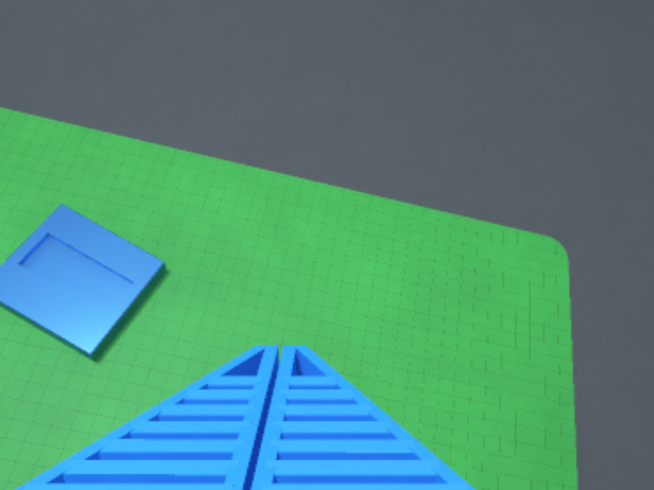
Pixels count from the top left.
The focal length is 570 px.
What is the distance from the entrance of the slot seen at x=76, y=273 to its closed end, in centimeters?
0.3 cm
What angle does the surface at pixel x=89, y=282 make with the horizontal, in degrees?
0 deg
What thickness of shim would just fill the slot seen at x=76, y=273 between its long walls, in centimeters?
2.1 cm
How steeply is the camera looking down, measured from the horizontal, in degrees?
60 deg
